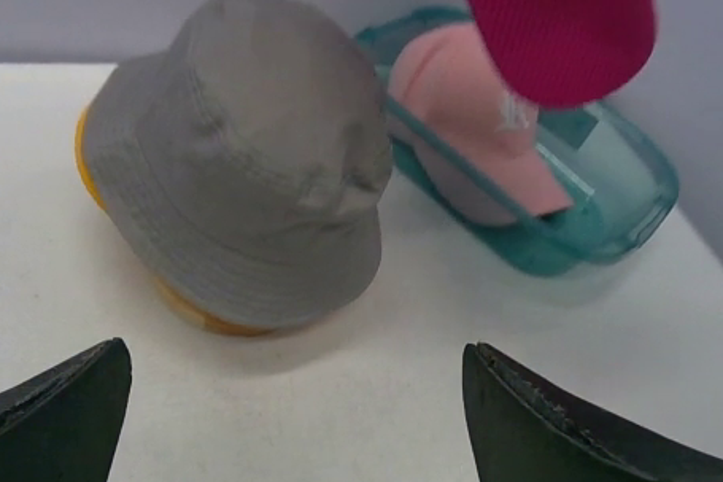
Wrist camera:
> Trimming the picture strip by strip from its bottom, does the grey hat survive longer than the grey brim?
Yes.
> Which half of the photo would a careless crop have to discard to lose the grey brim, left or right?
Left.
> If this image were projected onto a see-through screen, is the grey brim on the right or left for viewers on the projector's side?
Left.
